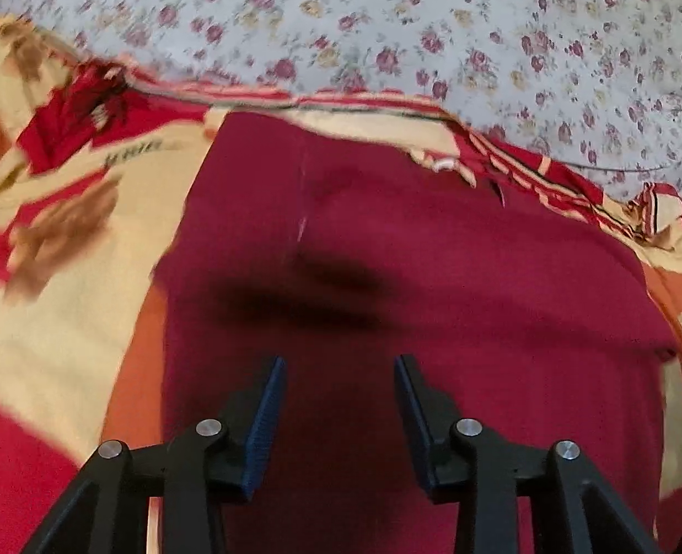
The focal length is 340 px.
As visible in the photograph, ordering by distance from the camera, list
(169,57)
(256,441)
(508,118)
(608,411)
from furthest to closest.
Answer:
(508,118) → (169,57) → (608,411) → (256,441)

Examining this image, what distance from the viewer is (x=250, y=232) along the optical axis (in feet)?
0.574

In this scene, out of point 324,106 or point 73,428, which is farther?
point 324,106

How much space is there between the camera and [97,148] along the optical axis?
25.0cm

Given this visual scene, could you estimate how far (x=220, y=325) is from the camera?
5.95 inches

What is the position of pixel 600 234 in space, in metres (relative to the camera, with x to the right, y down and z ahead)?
(0.246, -0.040, 0.250)

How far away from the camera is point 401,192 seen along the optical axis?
0.213 meters

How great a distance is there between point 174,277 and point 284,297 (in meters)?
0.059

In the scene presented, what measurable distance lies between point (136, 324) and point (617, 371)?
0.327 metres

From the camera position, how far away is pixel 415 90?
329 millimetres

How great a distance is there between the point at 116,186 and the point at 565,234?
1.195ft

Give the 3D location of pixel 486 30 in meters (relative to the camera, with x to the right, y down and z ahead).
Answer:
(0.173, -0.293, 0.297)

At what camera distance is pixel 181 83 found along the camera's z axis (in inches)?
11.80

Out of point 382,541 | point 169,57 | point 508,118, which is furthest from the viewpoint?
point 508,118

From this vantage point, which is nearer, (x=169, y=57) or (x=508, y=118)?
(x=169, y=57)

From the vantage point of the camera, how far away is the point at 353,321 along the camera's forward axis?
0.164 m

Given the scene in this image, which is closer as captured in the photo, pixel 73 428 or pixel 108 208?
pixel 73 428

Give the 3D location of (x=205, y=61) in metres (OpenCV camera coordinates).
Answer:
(-0.149, -0.236, 0.295)

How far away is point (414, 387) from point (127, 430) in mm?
125

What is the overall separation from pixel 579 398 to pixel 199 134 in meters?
0.365

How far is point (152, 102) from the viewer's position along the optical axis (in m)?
0.286

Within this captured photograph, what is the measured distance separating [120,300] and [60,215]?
0.112m

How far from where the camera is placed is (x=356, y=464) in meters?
0.125
